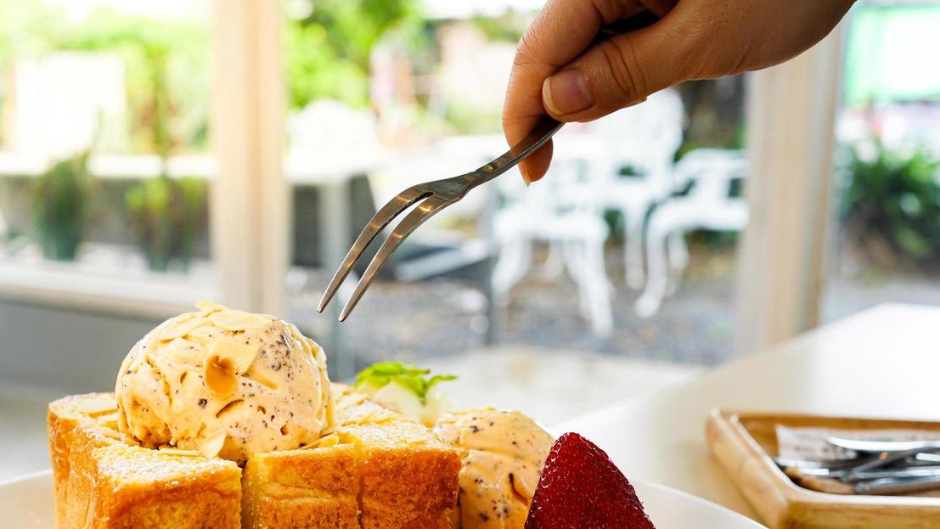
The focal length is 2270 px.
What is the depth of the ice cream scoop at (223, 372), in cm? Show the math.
Edge pixels: (115, 388), (330, 388)
Real size ≈ 5.6 cm
Size in the image = 330 - 115 = 215 px
Depth = focal length · real size / size in the image = 2270 · 5.6 / 215 = 59.1 cm
